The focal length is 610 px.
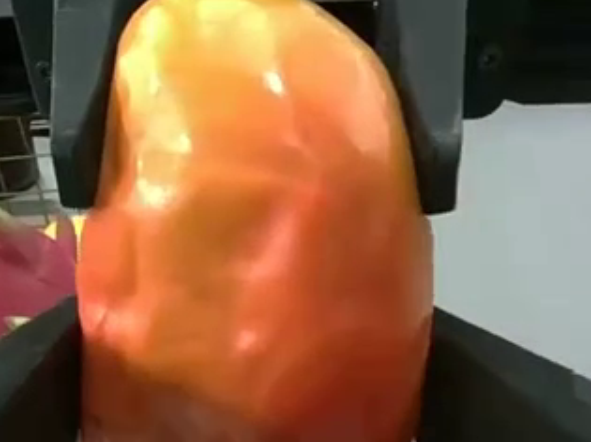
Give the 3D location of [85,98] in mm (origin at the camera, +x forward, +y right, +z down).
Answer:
(85, -31, -18)

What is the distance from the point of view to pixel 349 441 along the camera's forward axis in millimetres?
84

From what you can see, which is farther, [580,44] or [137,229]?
[580,44]

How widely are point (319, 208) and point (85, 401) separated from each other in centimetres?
4.7

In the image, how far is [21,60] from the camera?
15.5cm

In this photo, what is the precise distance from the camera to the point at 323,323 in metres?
0.08

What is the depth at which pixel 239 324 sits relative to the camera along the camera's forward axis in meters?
0.08

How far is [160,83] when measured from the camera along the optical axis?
0.08 metres

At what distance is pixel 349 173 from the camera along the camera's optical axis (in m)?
0.08

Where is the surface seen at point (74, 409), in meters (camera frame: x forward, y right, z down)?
(0.089, -0.034, 0.029)

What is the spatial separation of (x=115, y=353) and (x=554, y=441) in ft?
0.18

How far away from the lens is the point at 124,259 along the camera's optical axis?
7.9cm

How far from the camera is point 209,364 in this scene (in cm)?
7.8

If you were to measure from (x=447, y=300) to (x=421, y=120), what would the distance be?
32.1 cm

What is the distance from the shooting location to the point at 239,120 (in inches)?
3.06

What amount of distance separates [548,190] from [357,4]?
37.1 cm

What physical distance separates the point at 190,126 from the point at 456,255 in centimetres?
36.9

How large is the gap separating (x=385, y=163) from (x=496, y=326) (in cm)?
31.6

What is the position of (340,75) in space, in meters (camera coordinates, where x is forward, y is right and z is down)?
(0.083, 0.006, -0.019)

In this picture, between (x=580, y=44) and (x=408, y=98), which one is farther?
(x=580, y=44)

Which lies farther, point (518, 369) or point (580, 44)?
point (580, 44)
